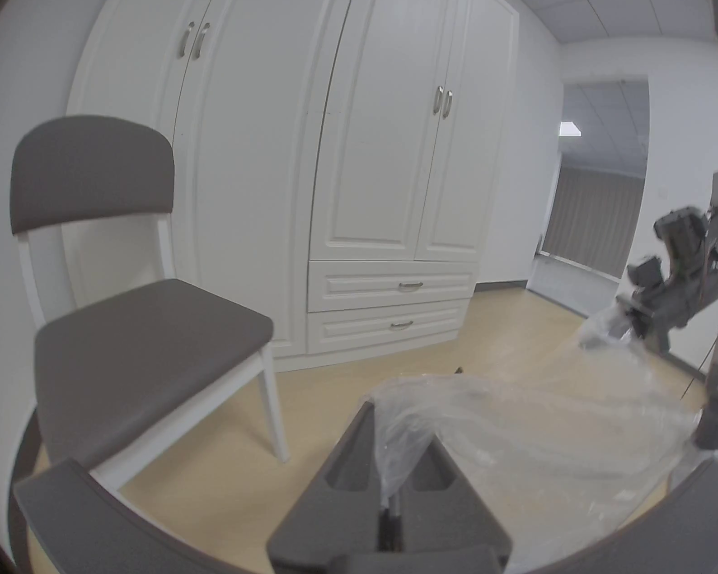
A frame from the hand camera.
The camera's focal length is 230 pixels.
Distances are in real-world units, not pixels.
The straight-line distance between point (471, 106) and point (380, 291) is 81.2 cm.
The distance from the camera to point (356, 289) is 83.0 cm.
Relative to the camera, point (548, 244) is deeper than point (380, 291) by 429.2 cm.
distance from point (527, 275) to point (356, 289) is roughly 239.2 cm
